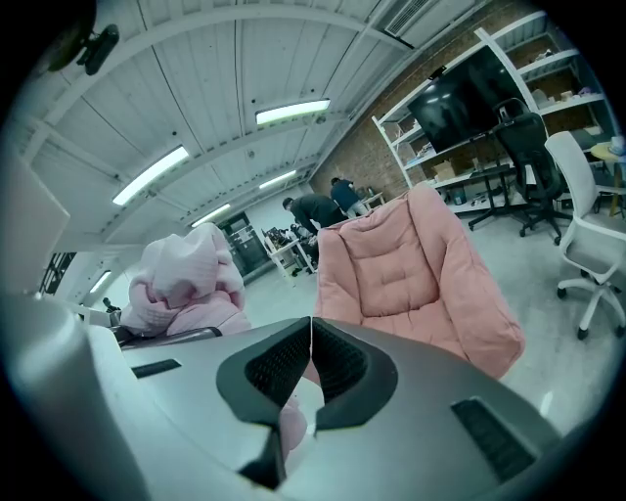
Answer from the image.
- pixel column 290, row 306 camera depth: 2.20 m.
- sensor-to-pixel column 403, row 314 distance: 0.55 m.
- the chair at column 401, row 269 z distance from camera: 0.60 m.
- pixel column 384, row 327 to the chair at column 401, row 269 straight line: 0.26 m.
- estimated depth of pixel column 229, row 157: 2.42 m.
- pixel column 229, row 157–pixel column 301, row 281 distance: 2.88 m.
